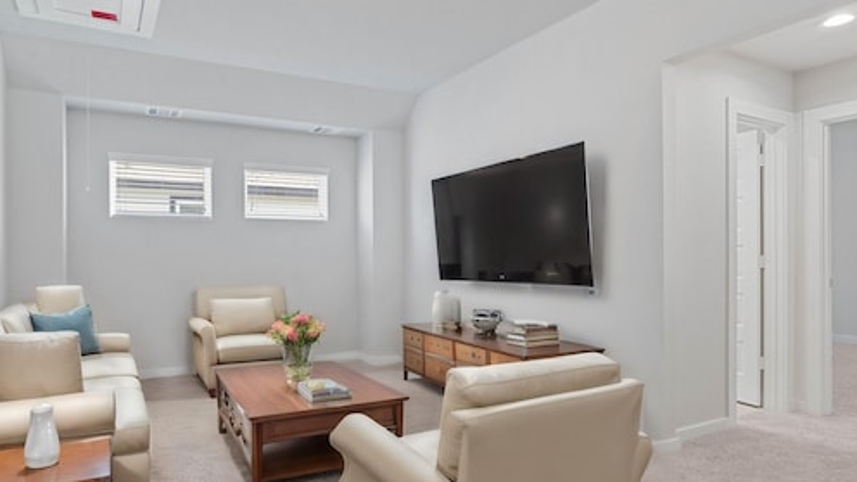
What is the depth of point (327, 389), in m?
3.014
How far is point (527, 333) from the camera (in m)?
3.799
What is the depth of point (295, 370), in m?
3.260
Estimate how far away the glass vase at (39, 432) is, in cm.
181.1
